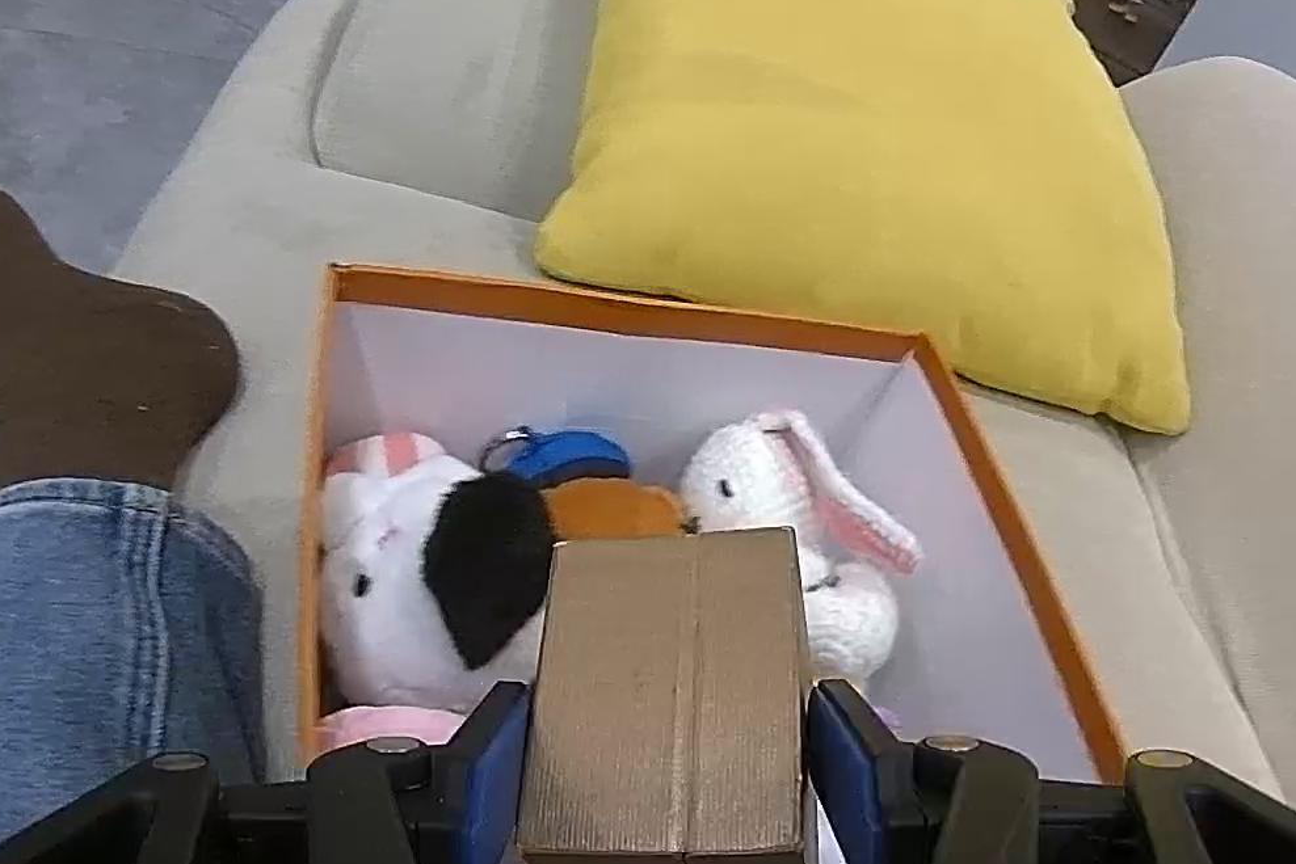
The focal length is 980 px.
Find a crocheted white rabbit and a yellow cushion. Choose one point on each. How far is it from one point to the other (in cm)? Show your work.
Crocheted white rabbit: at (762, 472), depth ≈ 32.7 cm
Yellow cushion: at (850, 117), depth ≈ 51.1 cm
Offset in the image plane ≈ 21.0 cm
Depth offset = 51.1 - 32.7 = 18.4 cm
Straight-line distance = sqrt(offset in the image plane^2 + depth offset^2) = sqrt(21.0^2 + 18.4^2) = 27.9 cm
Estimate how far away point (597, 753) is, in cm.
12.7
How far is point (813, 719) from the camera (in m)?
0.128
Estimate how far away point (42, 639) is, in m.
0.214
